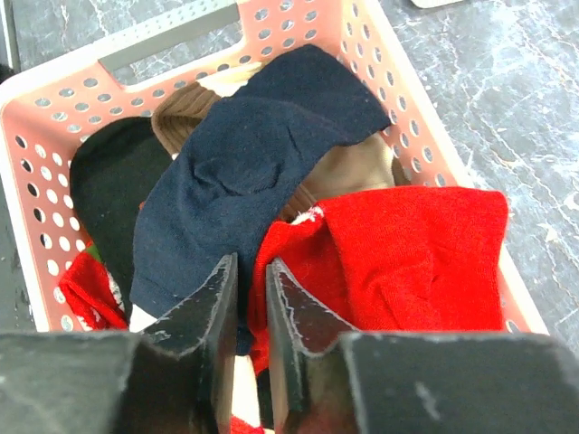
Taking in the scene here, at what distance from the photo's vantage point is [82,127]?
23.9cm

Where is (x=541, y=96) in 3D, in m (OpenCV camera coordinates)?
(0.170, -0.082, 0.279)

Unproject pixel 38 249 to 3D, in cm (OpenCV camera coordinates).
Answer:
(-12.6, 1.6, 18.5)

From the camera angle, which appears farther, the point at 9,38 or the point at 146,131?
the point at 9,38

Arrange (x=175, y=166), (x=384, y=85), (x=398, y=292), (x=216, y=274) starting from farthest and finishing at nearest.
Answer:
(x=384, y=85)
(x=175, y=166)
(x=398, y=292)
(x=216, y=274)

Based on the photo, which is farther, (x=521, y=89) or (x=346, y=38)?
(x=521, y=89)

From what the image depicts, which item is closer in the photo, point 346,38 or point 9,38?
point 346,38

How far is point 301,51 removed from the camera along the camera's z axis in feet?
0.780

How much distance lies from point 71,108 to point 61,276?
100 millimetres

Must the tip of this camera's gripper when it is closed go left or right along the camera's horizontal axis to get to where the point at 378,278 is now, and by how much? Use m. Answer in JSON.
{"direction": "right", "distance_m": 0.047}

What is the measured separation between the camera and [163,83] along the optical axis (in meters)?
0.234

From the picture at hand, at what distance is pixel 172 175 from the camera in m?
0.180

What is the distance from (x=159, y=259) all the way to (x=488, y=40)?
0.271 meters

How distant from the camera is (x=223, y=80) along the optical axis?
239 millimetres

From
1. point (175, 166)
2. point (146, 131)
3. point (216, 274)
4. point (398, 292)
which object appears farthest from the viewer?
point (146, 131)

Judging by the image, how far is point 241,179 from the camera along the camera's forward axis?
6.73 inches

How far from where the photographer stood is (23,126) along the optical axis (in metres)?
0.206

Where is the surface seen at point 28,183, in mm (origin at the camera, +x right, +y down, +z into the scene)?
(-140, -18, 197)

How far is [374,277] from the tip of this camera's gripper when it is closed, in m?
0.046

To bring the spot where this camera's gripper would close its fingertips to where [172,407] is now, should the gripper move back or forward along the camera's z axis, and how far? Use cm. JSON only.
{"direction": "back", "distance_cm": 10.2}

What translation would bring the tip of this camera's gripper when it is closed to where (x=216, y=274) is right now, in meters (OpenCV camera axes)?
(-0.008, 0.000, -0.031)

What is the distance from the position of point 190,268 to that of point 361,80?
156 millimetres

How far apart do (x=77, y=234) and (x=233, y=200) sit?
12.0cm

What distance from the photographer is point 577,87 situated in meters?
0.280

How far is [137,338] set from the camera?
0.111 feet

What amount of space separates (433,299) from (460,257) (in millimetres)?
20
